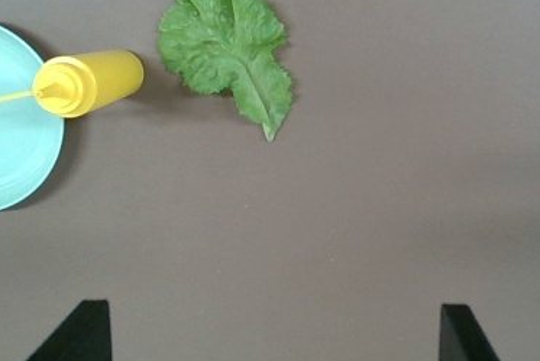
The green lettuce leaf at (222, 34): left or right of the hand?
left
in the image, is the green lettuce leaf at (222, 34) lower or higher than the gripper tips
higher
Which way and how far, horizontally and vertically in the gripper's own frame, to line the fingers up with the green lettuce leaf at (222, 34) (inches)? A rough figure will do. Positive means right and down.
(-3, -4)
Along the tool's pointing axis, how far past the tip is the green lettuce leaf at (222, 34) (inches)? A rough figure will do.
16
